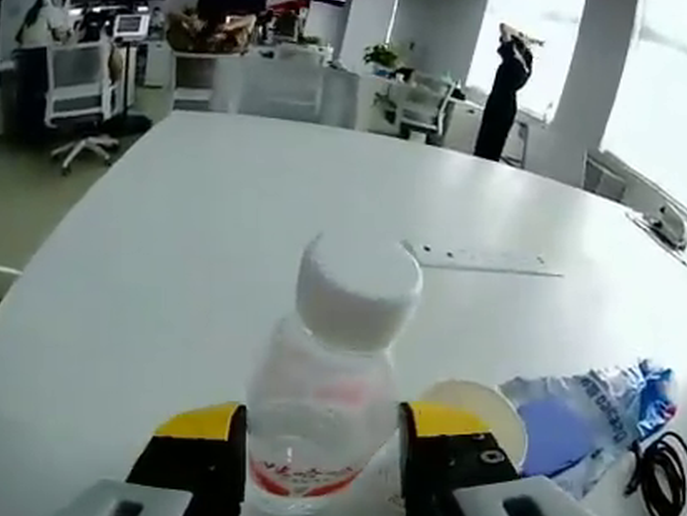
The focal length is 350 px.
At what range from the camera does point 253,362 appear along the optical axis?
0.26 metres

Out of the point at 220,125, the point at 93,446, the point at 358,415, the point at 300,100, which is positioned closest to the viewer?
the point at 358,415

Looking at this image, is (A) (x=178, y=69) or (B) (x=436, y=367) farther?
(A) (x=178, y=69)

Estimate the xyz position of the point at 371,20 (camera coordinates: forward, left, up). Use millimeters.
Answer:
(4791, -516, 3858)

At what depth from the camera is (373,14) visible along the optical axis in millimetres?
4728

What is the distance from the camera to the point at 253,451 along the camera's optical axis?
0.10m

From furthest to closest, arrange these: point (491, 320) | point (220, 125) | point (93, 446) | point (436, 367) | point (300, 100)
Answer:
point (300, 100), point (220, 125), point (491, 320), point (436, 367), point (93, 446)

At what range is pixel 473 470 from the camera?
7.1cm

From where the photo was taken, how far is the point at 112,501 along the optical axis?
0.166 feet

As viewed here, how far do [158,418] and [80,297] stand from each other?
14.7cm

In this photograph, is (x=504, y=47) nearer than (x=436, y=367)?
No

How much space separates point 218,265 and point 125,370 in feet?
0.50

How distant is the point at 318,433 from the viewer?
0.315 feet

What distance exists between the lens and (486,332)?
346 mm

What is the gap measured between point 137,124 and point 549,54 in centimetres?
397.1

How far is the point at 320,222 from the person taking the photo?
456mm

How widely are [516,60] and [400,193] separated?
209.6 centimetres

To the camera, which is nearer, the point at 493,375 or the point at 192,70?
the point at 493,375

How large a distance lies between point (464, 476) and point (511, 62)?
2570 millimetres

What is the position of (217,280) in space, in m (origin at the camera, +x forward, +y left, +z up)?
(0.320, 0.120, -0.022)

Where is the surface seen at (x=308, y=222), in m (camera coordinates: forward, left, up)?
(0.449, 0.045, 0.046)

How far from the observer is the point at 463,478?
0.227ft

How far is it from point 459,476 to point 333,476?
0.06m
